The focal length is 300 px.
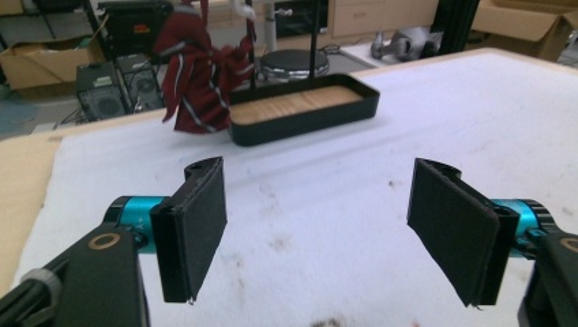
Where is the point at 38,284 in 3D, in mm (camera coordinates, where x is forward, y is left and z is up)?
(56, 48, -23)

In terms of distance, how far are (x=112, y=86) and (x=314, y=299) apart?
137.6 centimetres

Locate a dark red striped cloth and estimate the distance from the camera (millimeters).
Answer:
[201, 72], 307 millimeters

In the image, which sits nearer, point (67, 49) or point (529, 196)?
point (529, 196)

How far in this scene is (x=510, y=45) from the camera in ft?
5.835

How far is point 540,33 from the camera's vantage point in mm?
1616

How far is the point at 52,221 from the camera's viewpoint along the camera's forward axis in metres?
0.244

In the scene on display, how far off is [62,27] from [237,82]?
2.694m

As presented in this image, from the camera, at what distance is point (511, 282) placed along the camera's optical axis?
7.85 inches

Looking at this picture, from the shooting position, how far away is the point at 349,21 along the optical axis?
3.036 metres

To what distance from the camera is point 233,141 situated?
341 millimetres

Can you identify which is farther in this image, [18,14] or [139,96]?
[18,14]

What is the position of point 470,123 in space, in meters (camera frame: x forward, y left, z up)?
(0.382, -0.239, 0.051)

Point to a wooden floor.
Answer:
(304,108)

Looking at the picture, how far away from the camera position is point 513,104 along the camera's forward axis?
1.418 ft

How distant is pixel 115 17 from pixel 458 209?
277.8 cm

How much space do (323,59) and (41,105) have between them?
6.086 feet

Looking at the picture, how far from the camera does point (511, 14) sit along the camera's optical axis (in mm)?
1704

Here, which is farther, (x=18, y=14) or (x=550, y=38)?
(x=18, y=14)
